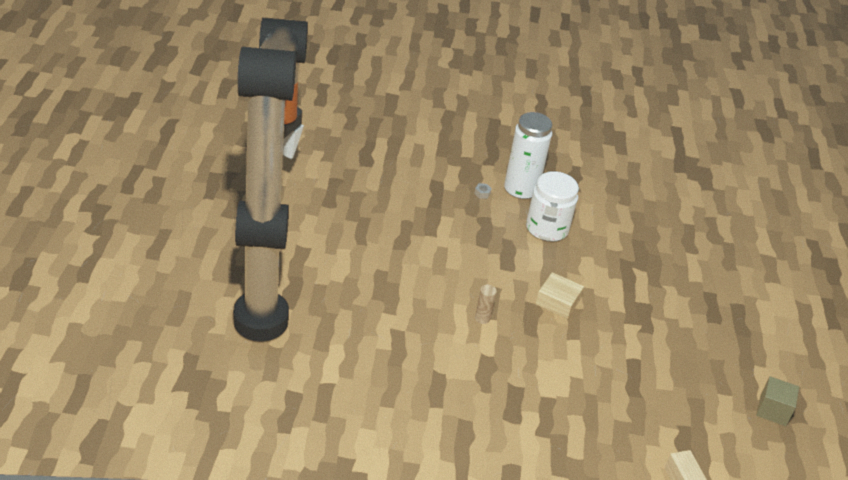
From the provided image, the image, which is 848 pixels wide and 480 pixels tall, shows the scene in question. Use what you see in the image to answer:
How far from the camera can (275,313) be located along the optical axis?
163.7 centimetres

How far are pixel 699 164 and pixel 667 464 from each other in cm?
74.6

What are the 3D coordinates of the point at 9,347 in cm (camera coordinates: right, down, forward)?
(-59.7, 15.5, 157.8)

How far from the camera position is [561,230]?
186.3cm

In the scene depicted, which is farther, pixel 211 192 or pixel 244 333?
pixel 211 192

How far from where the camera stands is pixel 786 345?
1.756 m

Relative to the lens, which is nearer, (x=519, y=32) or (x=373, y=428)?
(x=373, y=428)

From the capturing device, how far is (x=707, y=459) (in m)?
1.566

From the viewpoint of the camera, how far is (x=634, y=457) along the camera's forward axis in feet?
5.100

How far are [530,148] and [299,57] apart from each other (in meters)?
0.449

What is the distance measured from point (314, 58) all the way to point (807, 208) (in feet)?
3.284

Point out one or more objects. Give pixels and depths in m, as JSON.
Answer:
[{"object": "jar", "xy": [552, 206], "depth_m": 1.824}, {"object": "cube", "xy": [777, 401], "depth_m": 1.605}]

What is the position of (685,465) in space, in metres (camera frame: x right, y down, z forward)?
(0.361, 0.311, 1.512)

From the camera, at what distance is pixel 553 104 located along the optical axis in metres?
2.191

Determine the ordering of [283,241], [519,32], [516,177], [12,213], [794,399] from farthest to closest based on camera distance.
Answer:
1. [519,32]
2. [516,177]
3. [12,213]
4. [794,399]
5. [283,241]

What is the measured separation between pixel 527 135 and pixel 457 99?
33.6 centimetres

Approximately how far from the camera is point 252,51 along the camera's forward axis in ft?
4.541

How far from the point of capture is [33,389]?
5.011ft
